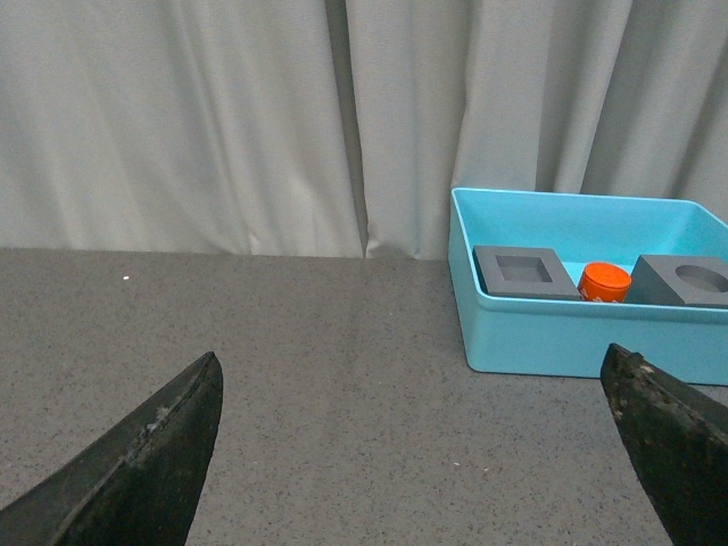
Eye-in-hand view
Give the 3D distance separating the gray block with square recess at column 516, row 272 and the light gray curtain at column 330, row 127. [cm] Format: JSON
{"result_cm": 27.3}
